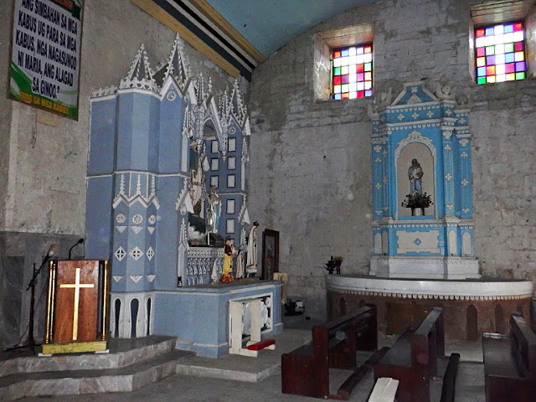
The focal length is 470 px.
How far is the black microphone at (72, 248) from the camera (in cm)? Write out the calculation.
Opposite edges: (84, 238), (67, 258)
True span parallel to the image plane ≈ 33.7 cm
Span in pixels = √((84 - 67)² + (258 - 238)²) = 26 px
Distance = focal length × true span / span in pixels = 470 × 33.7 / 26 = 609.2 cm
